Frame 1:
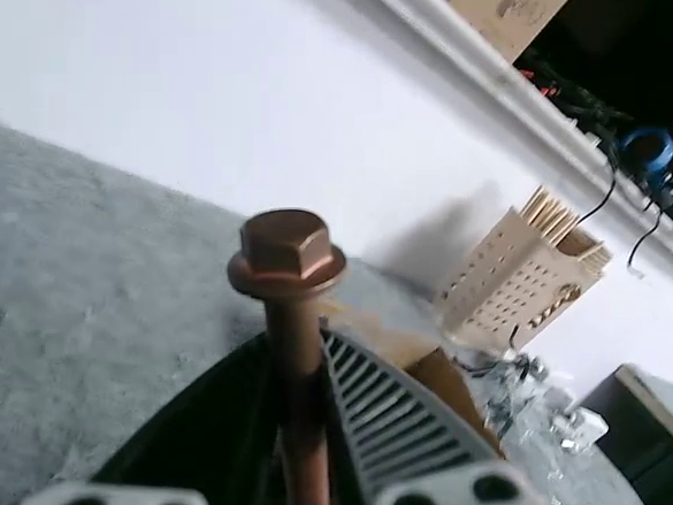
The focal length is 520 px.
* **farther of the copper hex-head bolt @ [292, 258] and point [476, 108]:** point [476, 108]
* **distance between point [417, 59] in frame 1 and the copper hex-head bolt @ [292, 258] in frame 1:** 44.3 cm
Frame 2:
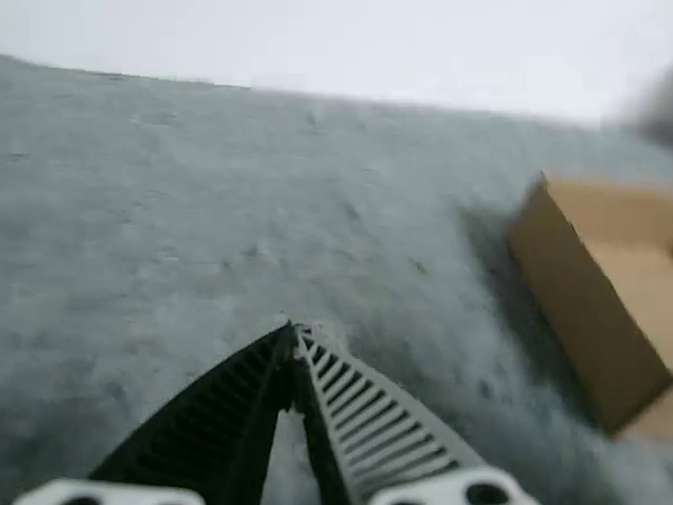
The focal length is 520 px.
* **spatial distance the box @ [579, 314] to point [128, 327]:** 21.8 cm
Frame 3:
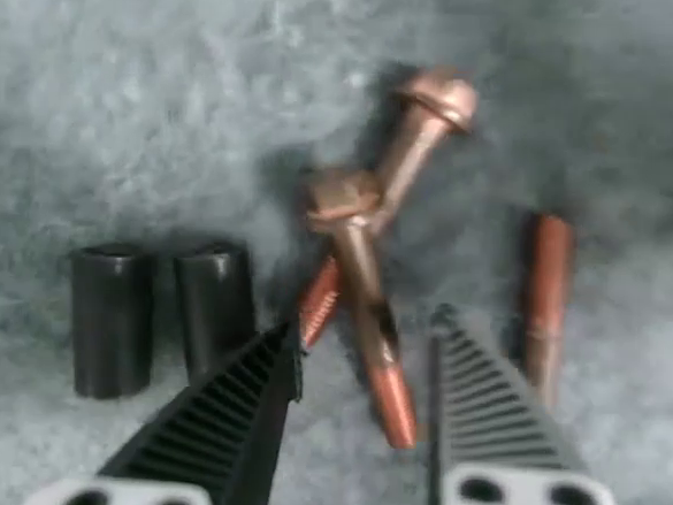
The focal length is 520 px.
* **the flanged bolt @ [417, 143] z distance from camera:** 11.9 cm
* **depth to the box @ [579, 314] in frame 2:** 26.5 cm
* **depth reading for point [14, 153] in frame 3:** 12.6 cm
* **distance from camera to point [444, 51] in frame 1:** 47.6 cm
